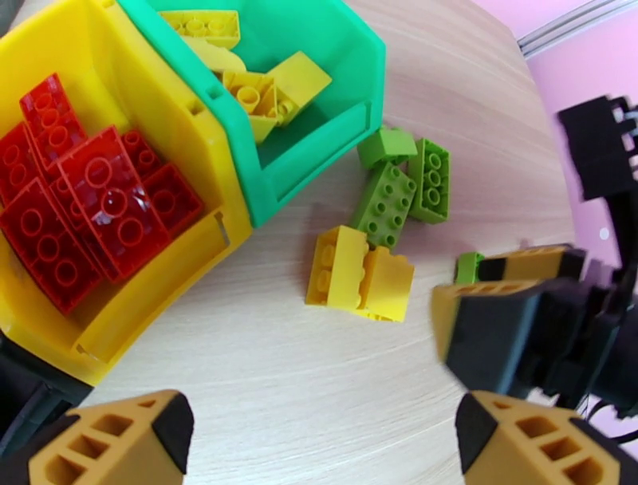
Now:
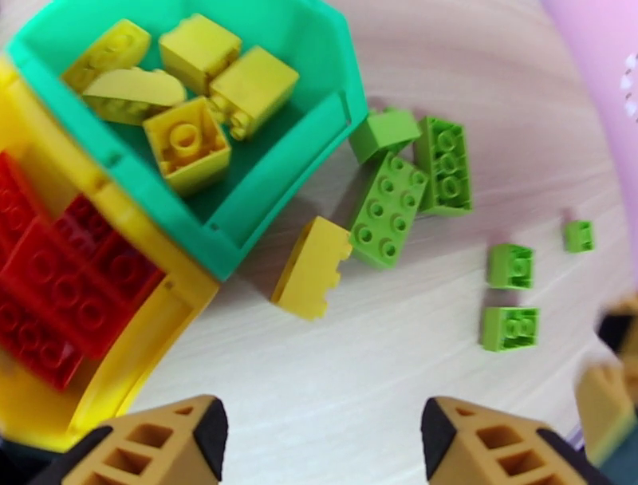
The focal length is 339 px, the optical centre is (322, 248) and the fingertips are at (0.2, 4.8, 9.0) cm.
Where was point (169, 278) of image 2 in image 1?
[220, 209]
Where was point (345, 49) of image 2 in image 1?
[379, 70]
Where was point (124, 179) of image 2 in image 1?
[219, 111]
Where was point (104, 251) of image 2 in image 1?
[152, 180]
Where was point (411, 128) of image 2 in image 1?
[410, 144]
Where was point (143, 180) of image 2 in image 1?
[236, 115]
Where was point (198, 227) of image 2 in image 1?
[259, 171]
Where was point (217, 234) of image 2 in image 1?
[268, 183]
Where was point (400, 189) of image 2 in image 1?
[397, 192]
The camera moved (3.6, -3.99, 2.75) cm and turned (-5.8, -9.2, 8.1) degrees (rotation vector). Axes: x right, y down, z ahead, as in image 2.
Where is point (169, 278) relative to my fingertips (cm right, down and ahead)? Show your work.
Same point in image 1: (220, 209)
Lens distortion: too large to triangulate
Estimated depth ≈ 12.6 cm
Right of the camera ≈ -6.2 cm
Down from the camera ≈ 1.2 cm
From the fingertips = (right, down, depth) − fingertips = (-6.2, 1.2, 12.6) − (0.2, 4.8, 9.0) = (-6.4, -3.6, 3.6) cm
Is that point where the fingertips would close? no
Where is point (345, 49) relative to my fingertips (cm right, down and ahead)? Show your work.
Same point in image 1: (379, 70)
Lens distortion: small
Without the rotation = (379, 70) rotated by (5.8, 9.2, -8.1) degrees = (411, 5)
Disparity in x = 411 − 345 = 66 px
Pixels from centre = 411 − 322 = 89 px
Depth = (focal length × move right − pixels from centre × move ahead) / disparity = (339 × 3.6 − 89 × 2.75) / 66 = (1220.4 − 244.75) / 66 = 975.65 / 66 = 14.8 cm
Right of the camera ≈ 1.2 cm
Down from the camera ≈ -10.1 cm
From the fingertips = (right, down, depth) − fingertips = (1.2, -10.1, 14.8) − (0.2, 4.8, 9.0) = (1.0, -14.9, 5.8) cm
Is that point where the fingertips would close? no
